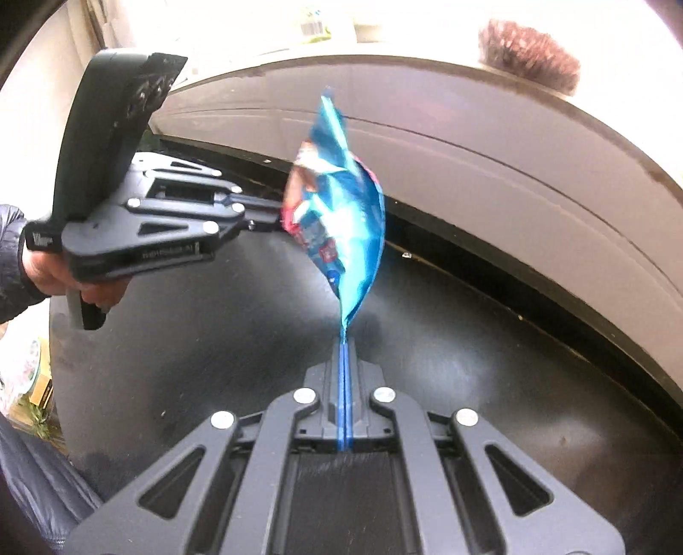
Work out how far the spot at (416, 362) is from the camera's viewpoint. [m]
about 0.183 m
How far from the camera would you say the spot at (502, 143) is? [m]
about 0.114 m
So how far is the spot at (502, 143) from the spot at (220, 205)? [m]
about 0.170 m
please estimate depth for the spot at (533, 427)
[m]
about 0.136 m
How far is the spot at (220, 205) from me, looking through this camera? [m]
about 0.140 m
